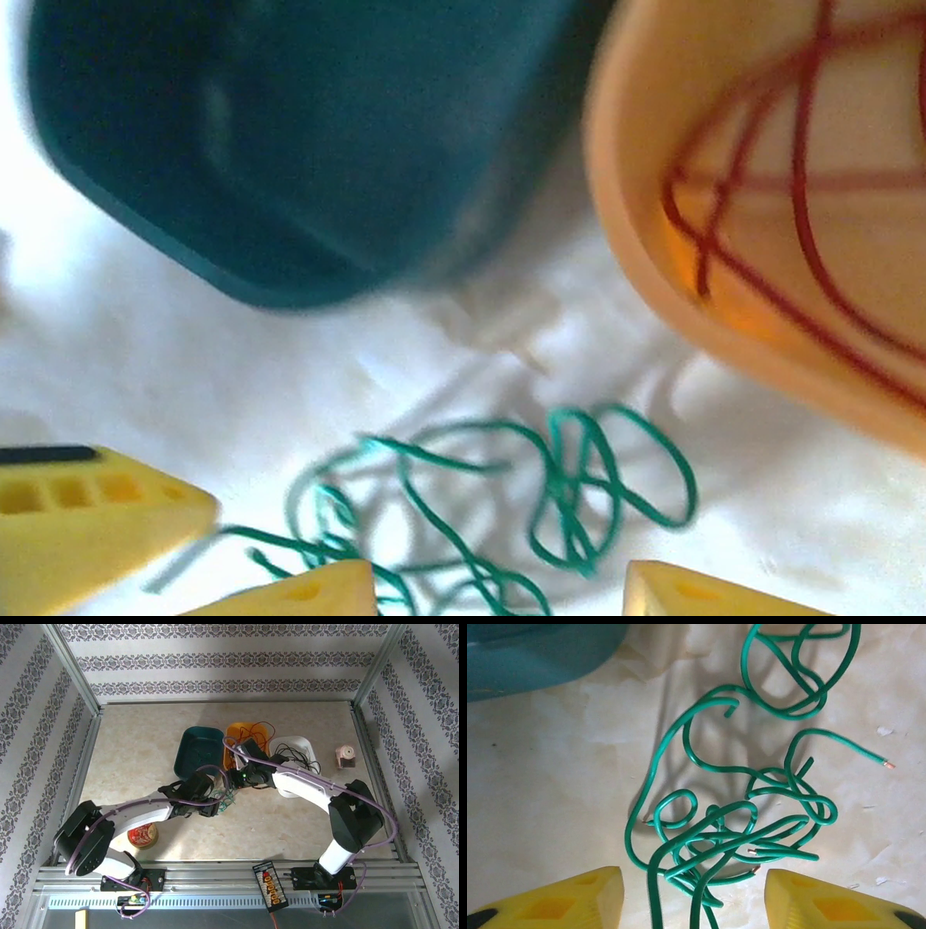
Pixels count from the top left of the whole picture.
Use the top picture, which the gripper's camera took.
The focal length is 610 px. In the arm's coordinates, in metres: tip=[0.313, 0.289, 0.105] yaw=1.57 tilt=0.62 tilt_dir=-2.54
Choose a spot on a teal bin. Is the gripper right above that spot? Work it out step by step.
Teal bin: pixel (310, 123)
Where the gripper would land: (617, 491)
Offset right in the image: about -0.108 m
Offset up in the image: about 0.128 m
Image right, in the arm's axes = (cos(yaw), sin(yaw)) = (cos(1.57), sin(1.57)) = (0.001, 1.000)
Image up, in the arm's axes = (-sin(yaw), cos(yaw)) = (-1.000, 0.001)
Move = offset right * image right + offset up * image up = -0.108 * (0.001, 1.000) + 0.128 * (-1.000, 0.001) = (-0.128, -0.108) m
New position = tip + move = (0.313, 0.289) + (-0.128, -0.108) = (0.185, 0.181) m
Length of the move = sqrt((-0.128)^2 + (-0.108)^2) = 0.167 m
Lined up (within 0.02 m)? 0.167 >= 0.02, so no
